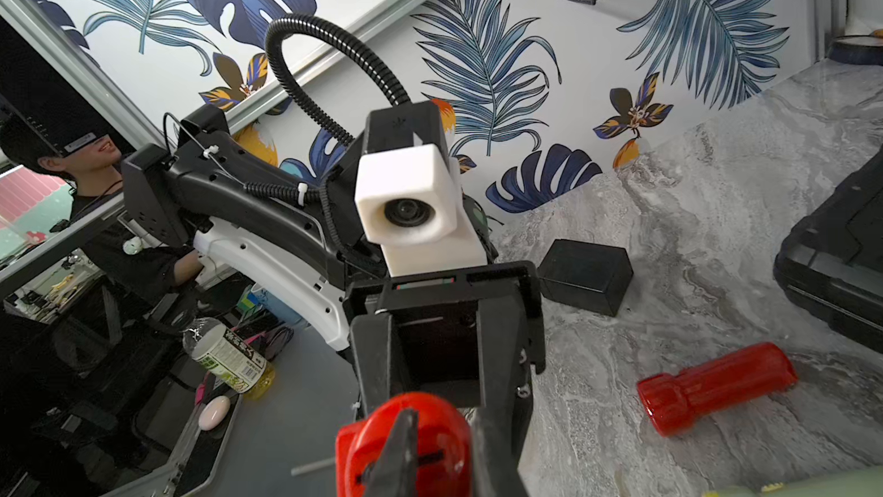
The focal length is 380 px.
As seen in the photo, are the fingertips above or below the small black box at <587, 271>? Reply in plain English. The fingertips appear below the small black box at <587, 271> in the photo.
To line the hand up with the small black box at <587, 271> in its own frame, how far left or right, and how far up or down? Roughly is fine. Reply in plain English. The sideways and vertical offset from the gripper's axis to the small black box at <587, 271> is 171 mm to the right and 182 mm down.
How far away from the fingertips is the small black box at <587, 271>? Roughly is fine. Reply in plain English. The distance from the fingertips to the small black box at <587, 271> is 418 mm.
